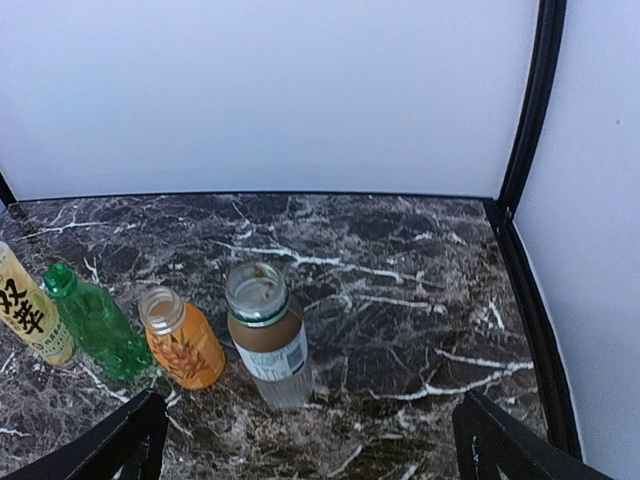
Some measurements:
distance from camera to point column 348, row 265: 0.44 metres
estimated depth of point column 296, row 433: 0.29 metres
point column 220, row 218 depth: 0.53 metres
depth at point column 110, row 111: 0.52 metres
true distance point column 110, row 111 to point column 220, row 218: 0.30 metres
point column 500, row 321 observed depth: 0.35 metres
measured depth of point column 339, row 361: 0.34 metres
